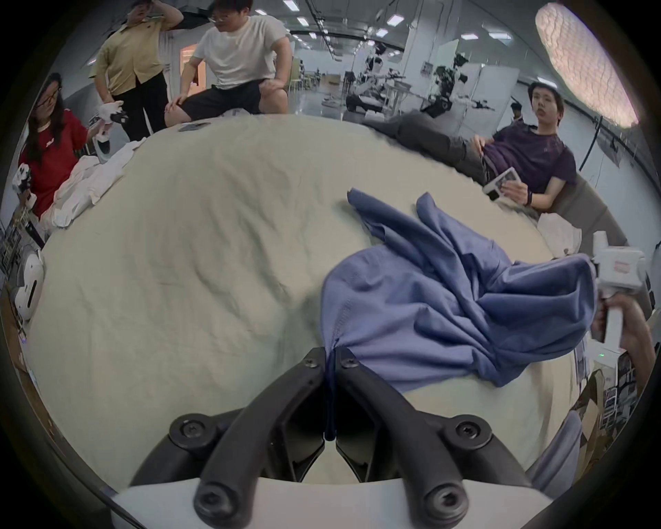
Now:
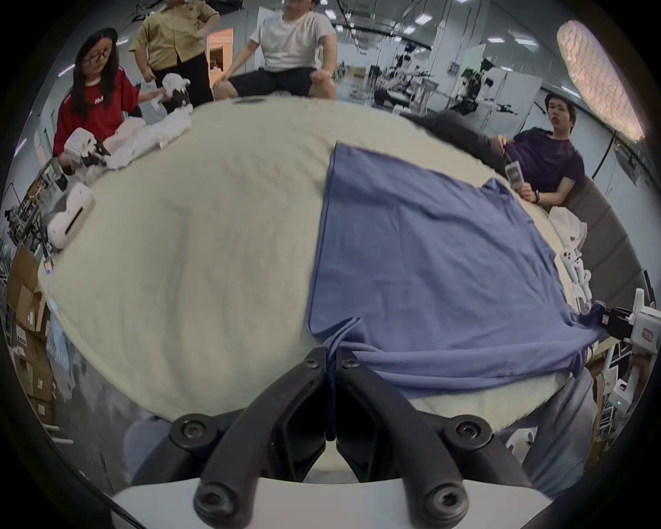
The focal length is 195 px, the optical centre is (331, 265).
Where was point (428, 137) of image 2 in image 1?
[390, 147]
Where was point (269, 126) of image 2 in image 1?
[189, 167]
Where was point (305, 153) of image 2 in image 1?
[204, 208]
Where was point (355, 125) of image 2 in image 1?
[290, 148]
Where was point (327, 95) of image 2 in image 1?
[278, 108]
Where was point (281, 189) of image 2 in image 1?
[161, 279]
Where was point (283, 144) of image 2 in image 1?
[188, 197]
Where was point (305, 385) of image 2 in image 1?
on the gripper
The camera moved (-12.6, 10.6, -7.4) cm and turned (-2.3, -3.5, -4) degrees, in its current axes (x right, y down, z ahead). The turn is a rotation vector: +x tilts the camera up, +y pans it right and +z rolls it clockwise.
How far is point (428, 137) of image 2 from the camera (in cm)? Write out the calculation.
Same point in image 1: (390, 147)
Lens distortion: too large to triangulate
Estimated depth ≈ 57.2 cm
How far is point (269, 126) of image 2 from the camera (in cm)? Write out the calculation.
Same point in image 1: (189, 167)
Lens distortion: too large to triangulate
Estimated depth ≈ 41.9 cm
